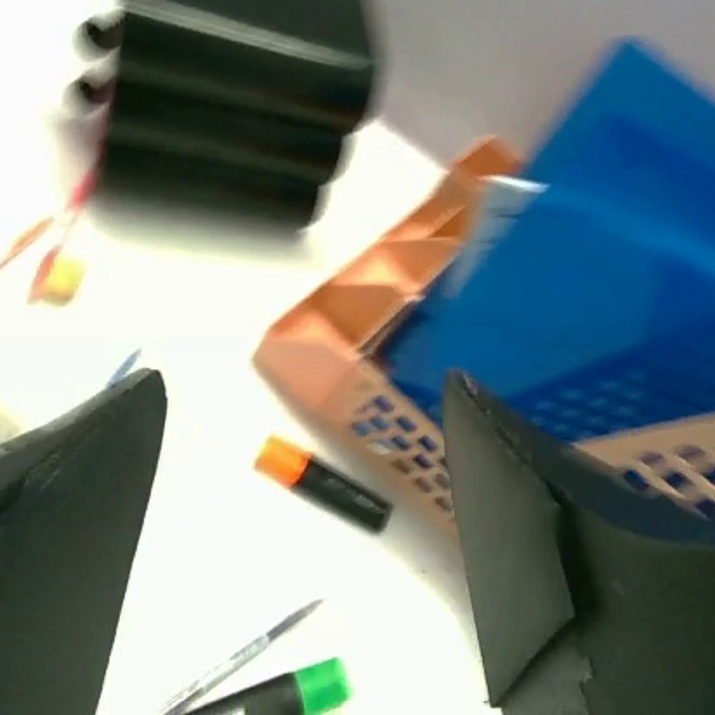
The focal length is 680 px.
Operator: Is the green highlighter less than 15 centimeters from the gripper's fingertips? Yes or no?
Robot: no
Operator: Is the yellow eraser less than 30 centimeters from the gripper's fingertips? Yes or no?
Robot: no
